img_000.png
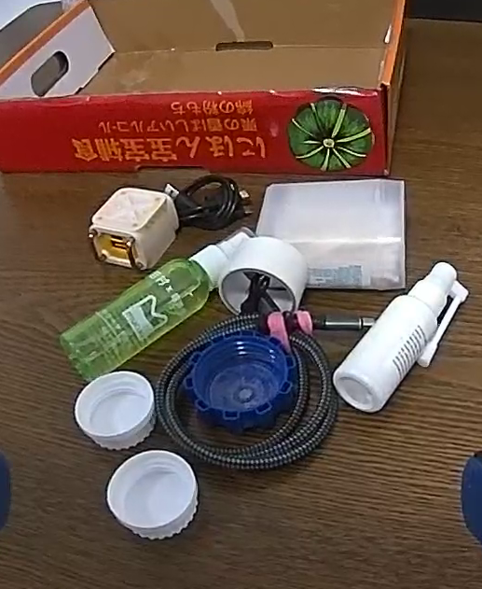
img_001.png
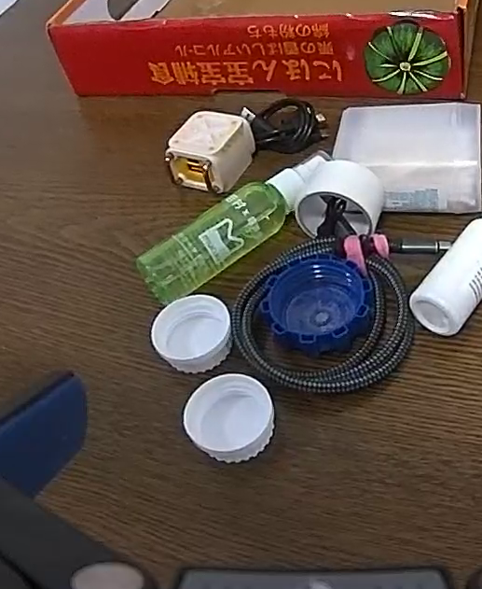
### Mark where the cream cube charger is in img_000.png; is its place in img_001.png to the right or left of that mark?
Right

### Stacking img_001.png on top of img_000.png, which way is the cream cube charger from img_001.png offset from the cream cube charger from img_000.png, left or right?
Right

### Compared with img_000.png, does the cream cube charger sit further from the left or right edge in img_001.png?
Left

